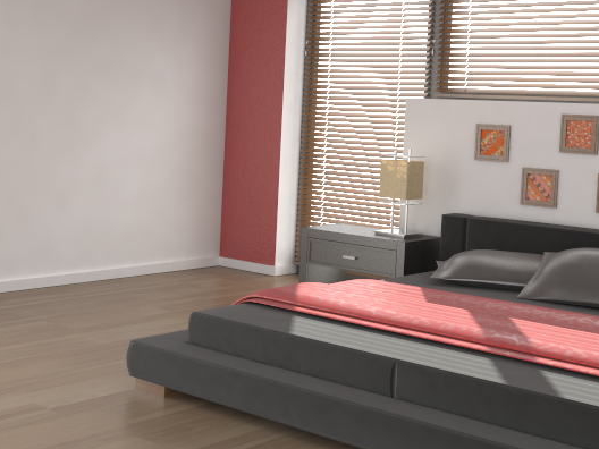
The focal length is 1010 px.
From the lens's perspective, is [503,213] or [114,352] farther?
[503,213]

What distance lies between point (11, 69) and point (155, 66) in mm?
1110

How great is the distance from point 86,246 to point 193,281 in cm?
71

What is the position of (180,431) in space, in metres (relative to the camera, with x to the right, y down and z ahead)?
(-0.40, 0.69, 3.41)

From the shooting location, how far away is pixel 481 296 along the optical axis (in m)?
4.56

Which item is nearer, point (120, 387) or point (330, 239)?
point (120, 387)

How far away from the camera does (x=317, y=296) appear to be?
13.2 ft

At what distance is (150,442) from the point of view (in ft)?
10.8

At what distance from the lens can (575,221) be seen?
531 cm

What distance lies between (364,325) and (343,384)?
0.41 meters

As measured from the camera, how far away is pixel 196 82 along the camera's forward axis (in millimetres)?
6636

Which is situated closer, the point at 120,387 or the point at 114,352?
the point at 120,387

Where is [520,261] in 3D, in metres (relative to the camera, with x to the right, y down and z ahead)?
(1.03, 0.17, 4.82)

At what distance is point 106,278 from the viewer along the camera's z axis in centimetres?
617

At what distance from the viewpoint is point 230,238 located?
693cm

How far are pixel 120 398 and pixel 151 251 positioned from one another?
280 cm

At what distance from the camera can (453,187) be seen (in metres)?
5.74

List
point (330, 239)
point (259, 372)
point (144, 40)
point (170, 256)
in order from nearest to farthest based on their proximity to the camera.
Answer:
1. point (259, 372)
2. point (330, 239)
3. point (144, 40)
4. point (170, 256)

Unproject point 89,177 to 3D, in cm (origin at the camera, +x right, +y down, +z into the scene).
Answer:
(-127, -28, 600)

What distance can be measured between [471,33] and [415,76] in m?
0.43

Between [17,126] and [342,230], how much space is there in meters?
1.93

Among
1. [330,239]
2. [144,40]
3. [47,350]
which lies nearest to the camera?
[47,350]

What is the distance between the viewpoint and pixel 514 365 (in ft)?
10.9
